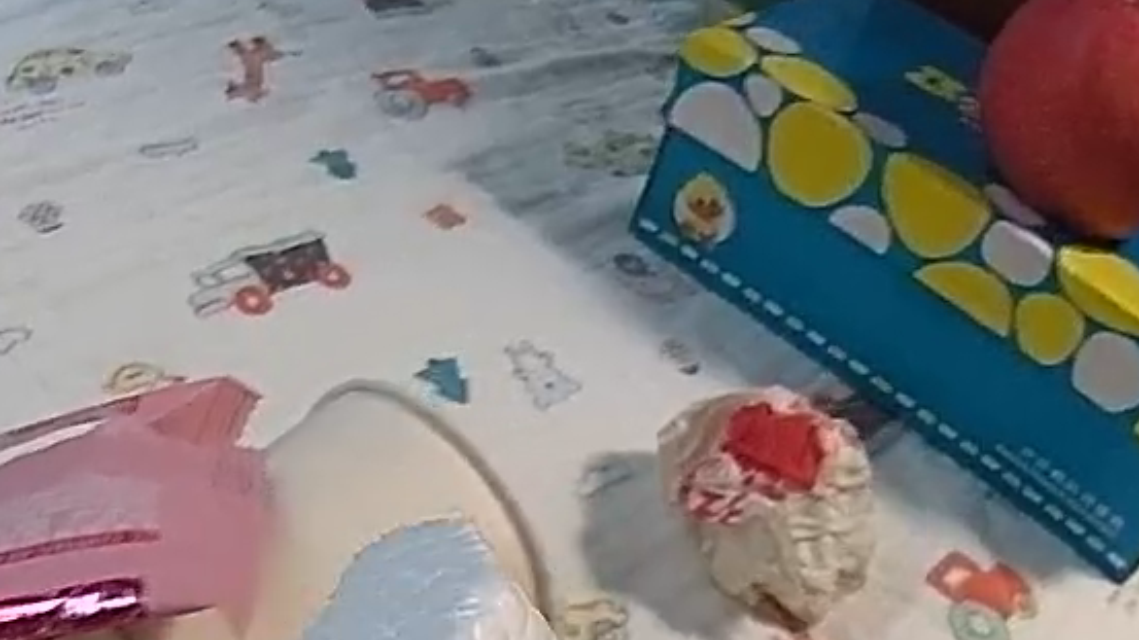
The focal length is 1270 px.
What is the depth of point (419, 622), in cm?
12.7
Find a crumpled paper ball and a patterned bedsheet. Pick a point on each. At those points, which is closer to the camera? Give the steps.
Crumpled paper ball: pixel (773, 492), depth ≈ 31.3 cm
Patterned bedsheet: pixel (31, 143), depth ≈ 40.6 cm
Compare the depths: 31.3 < 40.6
Closer to the camera: crumpled paper ball
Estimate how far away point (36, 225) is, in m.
0.377
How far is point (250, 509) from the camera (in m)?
0.232
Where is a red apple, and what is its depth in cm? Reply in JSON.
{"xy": [1102, 101], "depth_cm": 32.3}
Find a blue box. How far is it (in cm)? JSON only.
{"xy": [979, 266], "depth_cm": 35.9}
